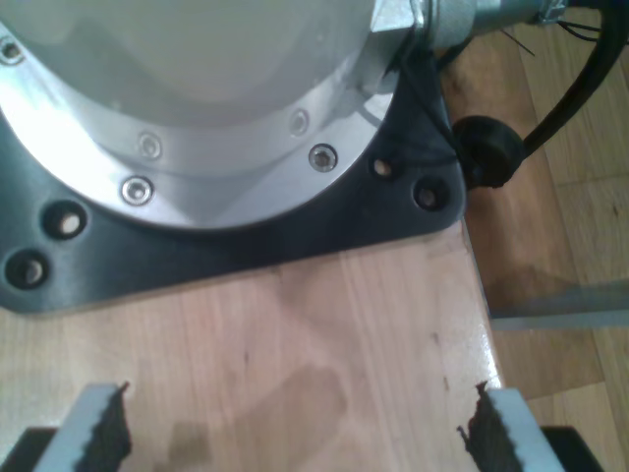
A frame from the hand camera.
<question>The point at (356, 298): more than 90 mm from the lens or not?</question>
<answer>Yep</answer>
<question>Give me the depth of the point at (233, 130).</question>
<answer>142 mm</answer>
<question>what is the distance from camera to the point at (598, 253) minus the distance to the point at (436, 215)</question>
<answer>821 mm</answer>
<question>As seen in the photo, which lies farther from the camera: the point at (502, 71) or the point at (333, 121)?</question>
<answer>The point at (502, 71)</answer>
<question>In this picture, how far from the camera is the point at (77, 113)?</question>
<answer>151 mm</answer>
